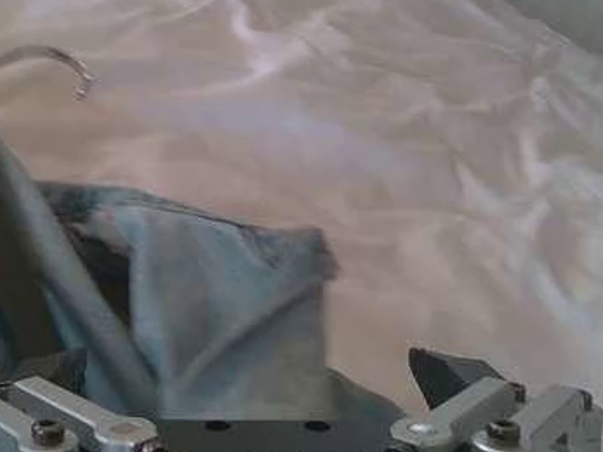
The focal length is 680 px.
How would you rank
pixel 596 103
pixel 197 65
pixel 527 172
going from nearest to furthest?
pixel 197 65, pixel 527 172, pixel 596 103

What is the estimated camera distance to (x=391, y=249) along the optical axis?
0.504 m

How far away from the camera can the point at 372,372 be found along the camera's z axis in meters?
0.390

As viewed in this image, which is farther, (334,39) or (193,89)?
(334,39)

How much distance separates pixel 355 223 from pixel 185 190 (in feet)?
0.446

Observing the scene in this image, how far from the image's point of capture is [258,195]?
48.8 cm

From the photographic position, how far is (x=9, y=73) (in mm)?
460

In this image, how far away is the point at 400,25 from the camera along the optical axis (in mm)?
943

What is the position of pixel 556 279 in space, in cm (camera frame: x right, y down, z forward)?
(19.4, 4.0, 55.0)

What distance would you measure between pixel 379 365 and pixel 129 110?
0.839ft

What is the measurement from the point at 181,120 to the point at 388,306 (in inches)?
8.16

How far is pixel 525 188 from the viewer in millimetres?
666

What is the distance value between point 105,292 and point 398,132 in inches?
14.50

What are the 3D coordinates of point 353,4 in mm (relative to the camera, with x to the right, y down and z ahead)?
(68, -298, 920)

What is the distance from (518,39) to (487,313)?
83.8cm

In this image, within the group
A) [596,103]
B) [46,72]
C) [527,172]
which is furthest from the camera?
[596,103]

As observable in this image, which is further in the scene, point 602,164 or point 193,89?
point 602,164

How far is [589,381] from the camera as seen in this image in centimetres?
47.1

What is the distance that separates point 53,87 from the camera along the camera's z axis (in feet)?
1.543

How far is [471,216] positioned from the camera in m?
0.585

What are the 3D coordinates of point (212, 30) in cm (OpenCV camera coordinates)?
(-8.5, -18.7, 64.1)

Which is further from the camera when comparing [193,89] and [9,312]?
[193,89]

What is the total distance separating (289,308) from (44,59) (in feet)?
1.061
